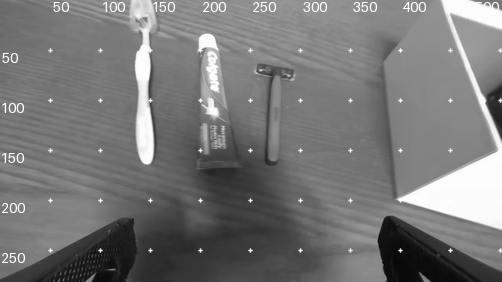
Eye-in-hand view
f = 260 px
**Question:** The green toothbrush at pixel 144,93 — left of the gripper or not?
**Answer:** yes

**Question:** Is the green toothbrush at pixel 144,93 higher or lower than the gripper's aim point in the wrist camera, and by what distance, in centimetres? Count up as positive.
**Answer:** 1.2

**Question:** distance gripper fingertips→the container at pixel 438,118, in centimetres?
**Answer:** 18.6

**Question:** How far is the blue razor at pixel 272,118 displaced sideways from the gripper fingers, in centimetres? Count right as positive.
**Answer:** 1.8

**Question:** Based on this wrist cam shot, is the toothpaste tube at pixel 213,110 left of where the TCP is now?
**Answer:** yes

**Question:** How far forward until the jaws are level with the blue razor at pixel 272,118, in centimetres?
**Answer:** 14.6

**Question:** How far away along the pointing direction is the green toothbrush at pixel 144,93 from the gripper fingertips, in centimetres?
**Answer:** 14.8

